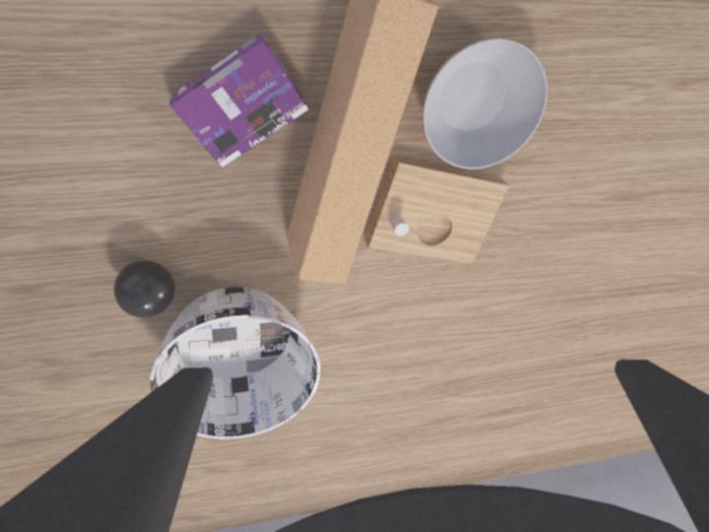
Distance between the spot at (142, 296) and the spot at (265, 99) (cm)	16.1
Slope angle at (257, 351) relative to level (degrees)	0
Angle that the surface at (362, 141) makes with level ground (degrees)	0
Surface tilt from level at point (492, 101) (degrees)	0
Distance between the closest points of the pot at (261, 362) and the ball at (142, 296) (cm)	1.3
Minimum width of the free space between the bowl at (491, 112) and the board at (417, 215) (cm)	1.5
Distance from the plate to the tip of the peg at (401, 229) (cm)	1.8
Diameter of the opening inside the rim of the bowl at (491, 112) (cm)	8.9
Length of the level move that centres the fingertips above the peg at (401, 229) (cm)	16.1
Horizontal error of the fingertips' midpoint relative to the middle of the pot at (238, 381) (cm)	24.2
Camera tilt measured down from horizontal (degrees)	53
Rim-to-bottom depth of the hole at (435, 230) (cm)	0.5
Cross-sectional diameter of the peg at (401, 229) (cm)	1.1
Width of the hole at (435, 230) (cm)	3.0
